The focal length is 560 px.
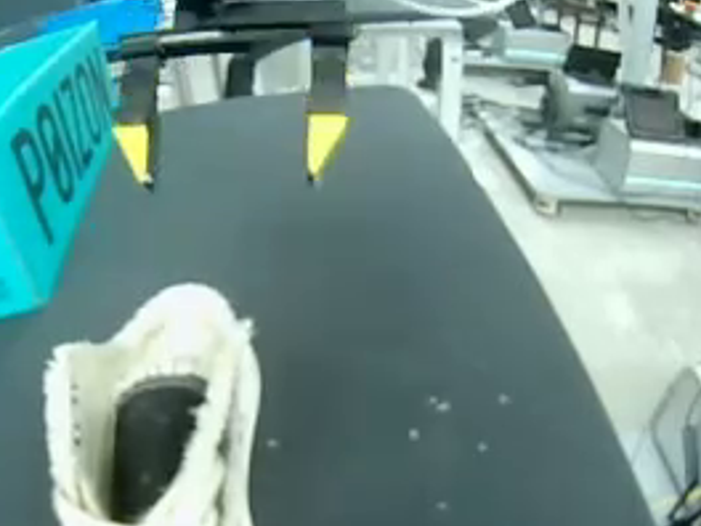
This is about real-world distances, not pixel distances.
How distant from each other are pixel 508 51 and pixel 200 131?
9.145 ft

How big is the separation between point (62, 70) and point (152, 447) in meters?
0.442

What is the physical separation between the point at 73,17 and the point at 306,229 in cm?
128.6

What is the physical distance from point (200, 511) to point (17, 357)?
0.871 feet

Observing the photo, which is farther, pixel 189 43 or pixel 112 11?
pixel 112 11

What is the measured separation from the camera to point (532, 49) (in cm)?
296.6

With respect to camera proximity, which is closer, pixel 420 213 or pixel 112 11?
pixel 420 213

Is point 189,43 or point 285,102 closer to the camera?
point 189,43

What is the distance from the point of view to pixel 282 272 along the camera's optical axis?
0.421 metres

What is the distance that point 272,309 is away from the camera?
0.386 meters

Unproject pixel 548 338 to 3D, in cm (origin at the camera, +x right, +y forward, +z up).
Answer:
(13.3, 36.0, -4.5)

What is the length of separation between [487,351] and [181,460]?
0.699 feet

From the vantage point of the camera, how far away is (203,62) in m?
1.363

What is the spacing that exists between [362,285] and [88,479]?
250 mm

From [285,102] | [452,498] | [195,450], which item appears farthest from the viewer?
[285,102]

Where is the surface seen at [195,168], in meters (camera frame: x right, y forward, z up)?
(-0.159, 0.574, 0.104)

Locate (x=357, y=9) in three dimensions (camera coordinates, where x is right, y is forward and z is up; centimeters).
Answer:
(2.8, 129.0, 63.3)

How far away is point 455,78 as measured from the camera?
1.395 meters

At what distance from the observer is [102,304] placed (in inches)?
15.85

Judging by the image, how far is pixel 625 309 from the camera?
148.9 centimetres

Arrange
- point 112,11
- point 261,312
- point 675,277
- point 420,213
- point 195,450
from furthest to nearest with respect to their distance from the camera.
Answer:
point 675,277 > point 112,11 > point 420,213 > point 261,312 > point 195,450

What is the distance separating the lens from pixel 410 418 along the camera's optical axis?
0.308 metres

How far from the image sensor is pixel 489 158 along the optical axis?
2.198 m
